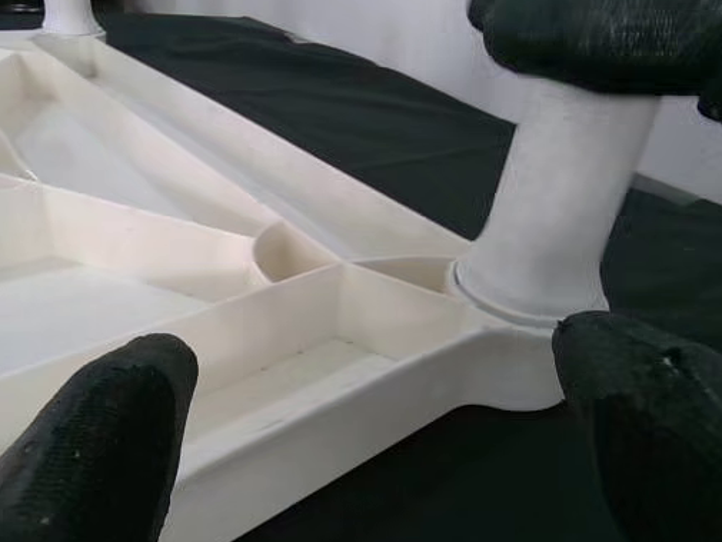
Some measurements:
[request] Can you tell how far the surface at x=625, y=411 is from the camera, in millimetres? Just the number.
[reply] 77
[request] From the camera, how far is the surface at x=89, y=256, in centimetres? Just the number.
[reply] 24.3
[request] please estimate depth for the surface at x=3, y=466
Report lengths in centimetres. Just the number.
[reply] 6.1
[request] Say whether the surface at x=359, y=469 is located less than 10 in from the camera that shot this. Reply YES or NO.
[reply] YES.
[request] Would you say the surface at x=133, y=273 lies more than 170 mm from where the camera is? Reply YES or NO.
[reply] YES.
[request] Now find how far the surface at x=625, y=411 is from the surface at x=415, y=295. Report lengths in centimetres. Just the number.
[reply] 13.5
